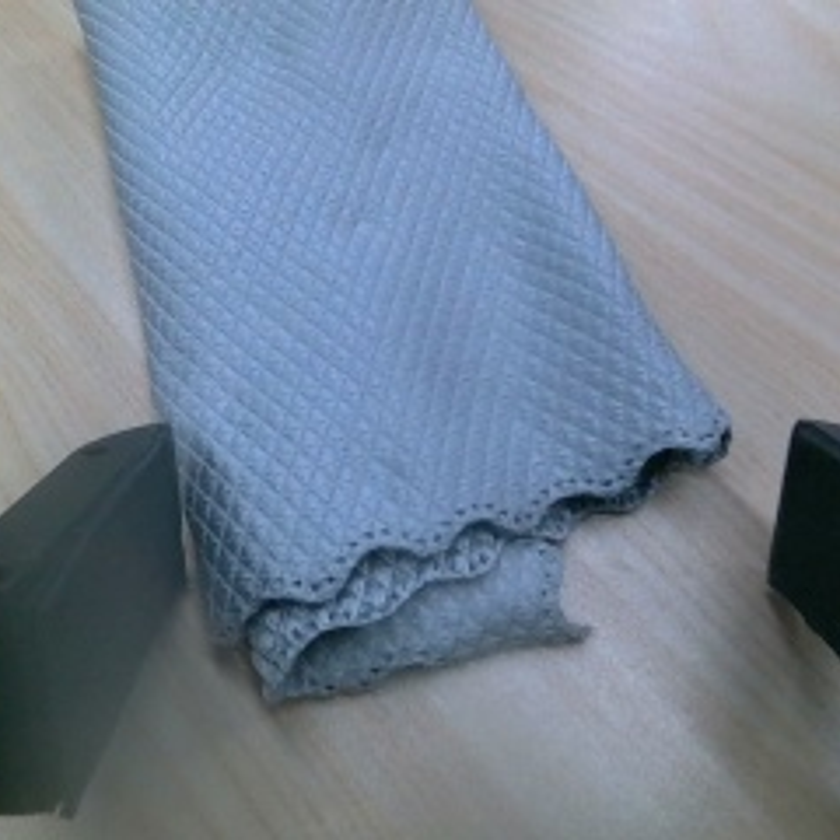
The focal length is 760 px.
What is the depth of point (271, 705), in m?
0.10
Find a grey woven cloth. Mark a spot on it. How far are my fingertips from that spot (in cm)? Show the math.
Where the fingertips would meet: at (468, 463), depth: about 11.2 cm
Grey woven cloth: at (432, 393), depth: about 10.5 cm
Ahead = object depth - fingertip depth = 10.5 - 11.2 = -0.7 cm
Right of the fingertips: about -0.6 cm
Down from the fingertips: about -1.0 cm
Straight-line distance = sqrt(ahead^2 + right^2 + down^2) = sqrt((-0.7)^2 + (-0.6)^2 + (-1.0)^2) = 1.4 cm
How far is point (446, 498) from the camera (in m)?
0.10
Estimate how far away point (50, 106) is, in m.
0.15
